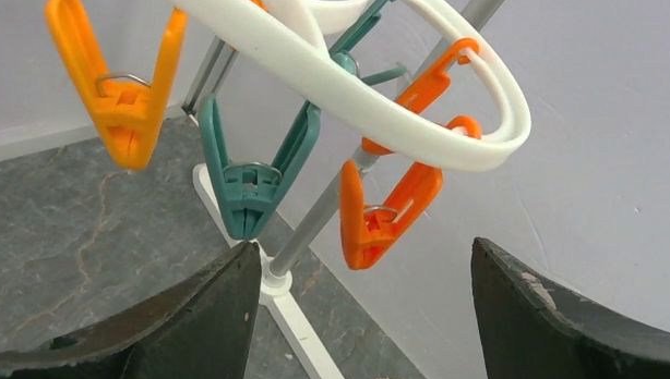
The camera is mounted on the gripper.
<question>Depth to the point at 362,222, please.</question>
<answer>16.3 centimetres.</answer>
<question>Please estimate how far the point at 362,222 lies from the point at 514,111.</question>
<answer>6.7 centimetres.</answer>
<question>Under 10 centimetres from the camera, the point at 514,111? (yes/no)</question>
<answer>No.</answer>
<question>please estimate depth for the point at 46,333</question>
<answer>46.5 centimetres.</answer>
